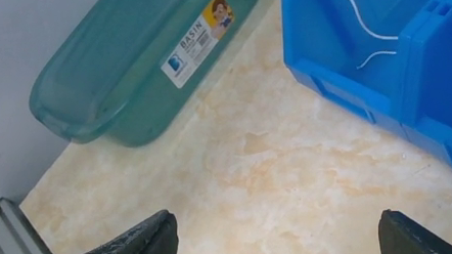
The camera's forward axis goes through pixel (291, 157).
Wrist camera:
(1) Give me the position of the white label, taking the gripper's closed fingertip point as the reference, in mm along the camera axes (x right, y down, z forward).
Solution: (-117, -154, 396)
